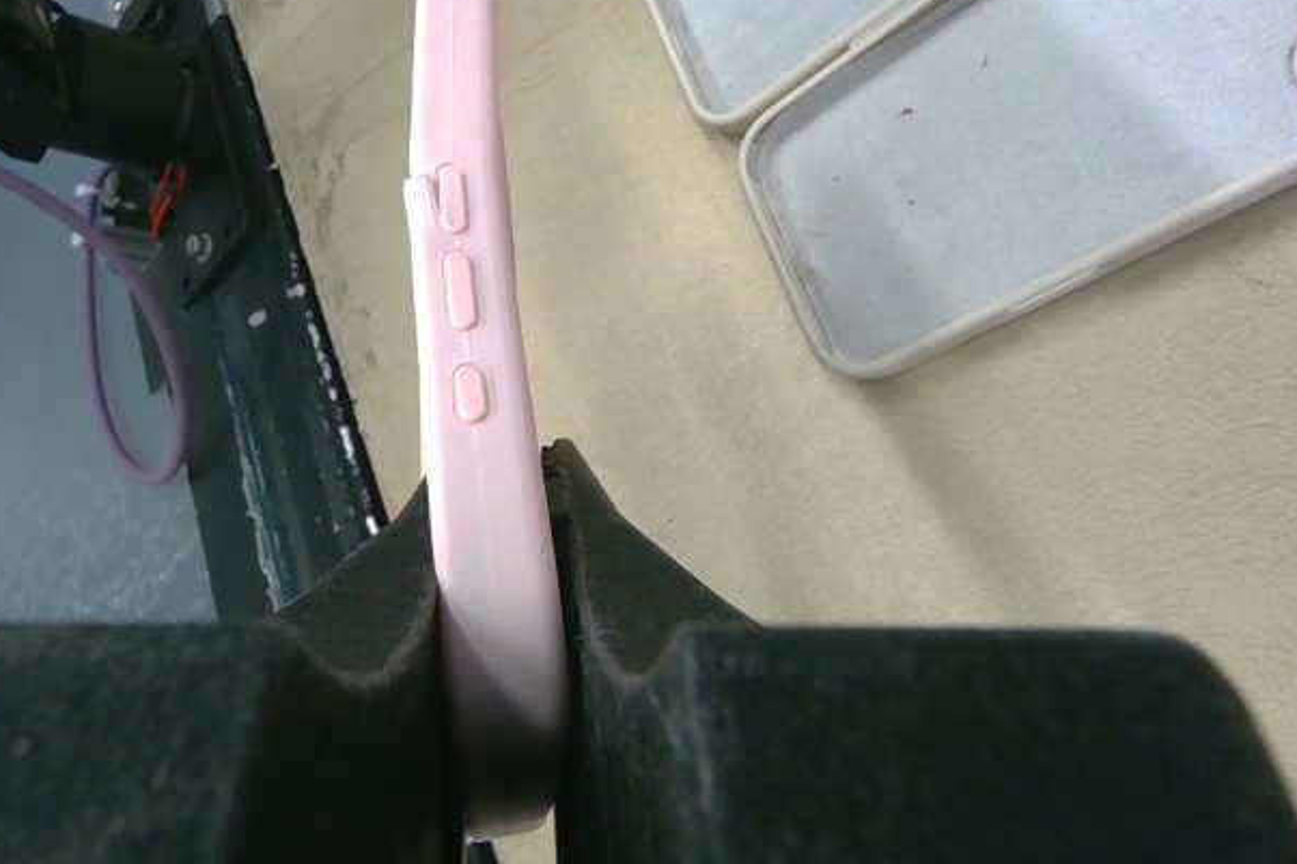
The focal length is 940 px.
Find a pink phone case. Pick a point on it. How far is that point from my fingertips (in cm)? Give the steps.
Where the fingertips would meet: at (511, 458), depth ≈ 15.0 cm
Pink phone case: at (481, 453), depth ≈ 9.9 cm
Forward = object depth − fingertip depth = 9.9 − 15.0 = -5.1 cm
Right of the fingertips ≈ -0.3 cm
Down from the fingertips ≈ -0.6 cm
Straight-line distance = √(forward² + right² + down²) = √((-5.1)² + (-0.3)² + (-0.6)²) = 5.1 cm
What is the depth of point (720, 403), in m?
0.256
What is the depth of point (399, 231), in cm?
35.8
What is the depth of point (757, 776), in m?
0.031
